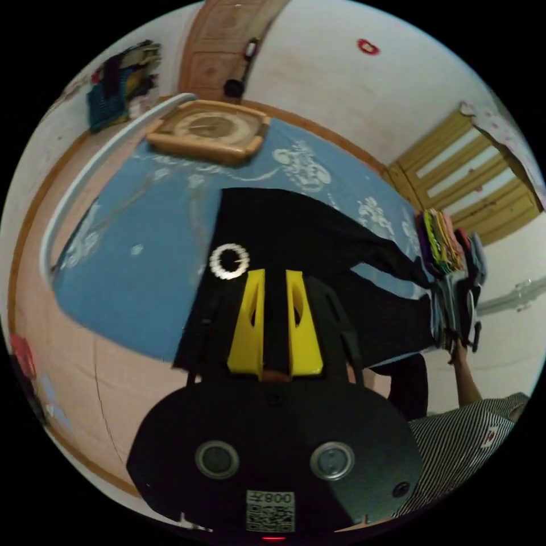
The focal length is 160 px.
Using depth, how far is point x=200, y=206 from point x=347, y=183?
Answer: Straight-line distance, point x=200, y=206 to point x=347, y=183: 617 mm.
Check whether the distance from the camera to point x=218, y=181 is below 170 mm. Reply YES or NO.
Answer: NO
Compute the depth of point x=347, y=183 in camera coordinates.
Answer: Point x=347, y=183 has a depth from the camera of 598 mm.
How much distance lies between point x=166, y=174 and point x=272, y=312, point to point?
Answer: Measured point to point, point x=166, y=174 and point x=272, y=312 are 480 mm apart.
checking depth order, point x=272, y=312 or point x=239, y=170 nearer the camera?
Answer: In the comparison between point x=272, y=312 and point x=239, y=170, the closer to the camera is point x=272, y=312.
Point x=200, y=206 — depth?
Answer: In this image, the depth of point x=200, y=206 is roughly 357 mm.
